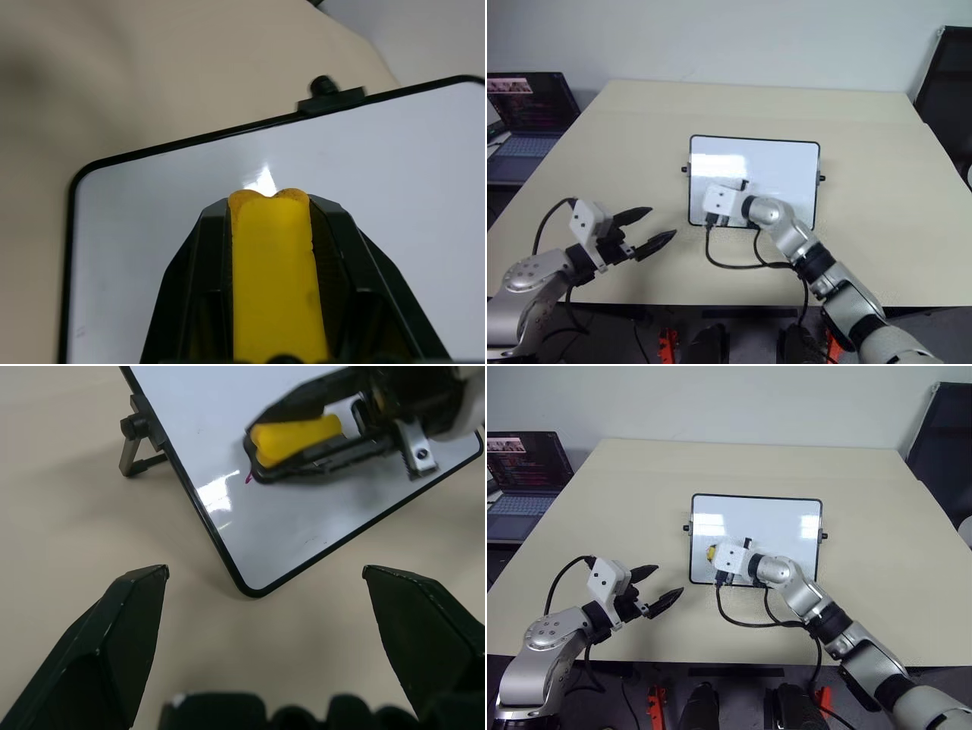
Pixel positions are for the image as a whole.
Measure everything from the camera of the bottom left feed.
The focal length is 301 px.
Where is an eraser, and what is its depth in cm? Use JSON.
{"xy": [294, 433], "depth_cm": 16.6}
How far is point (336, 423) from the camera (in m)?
0.172
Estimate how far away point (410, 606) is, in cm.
7.7
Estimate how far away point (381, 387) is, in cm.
15.1
